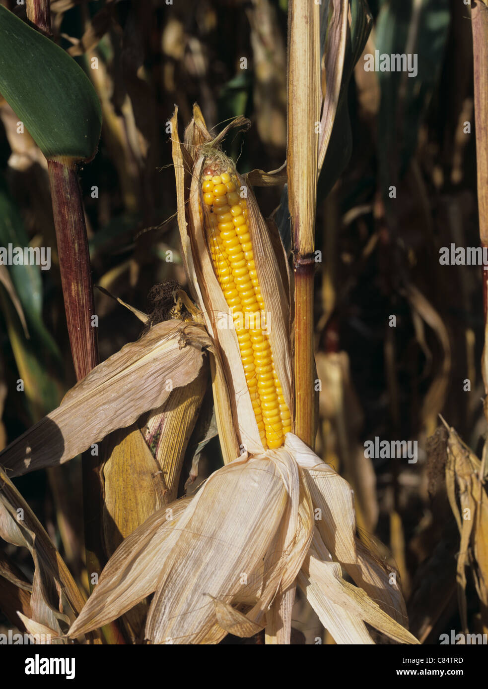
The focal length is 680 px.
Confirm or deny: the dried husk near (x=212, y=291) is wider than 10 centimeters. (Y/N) N
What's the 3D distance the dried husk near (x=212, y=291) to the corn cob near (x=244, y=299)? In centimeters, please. 2.1 centimeters
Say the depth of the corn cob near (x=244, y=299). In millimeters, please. 432 millimeters
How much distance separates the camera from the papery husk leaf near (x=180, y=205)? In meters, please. 0.417 meters
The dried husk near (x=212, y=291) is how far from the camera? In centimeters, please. 43.5 centimeters
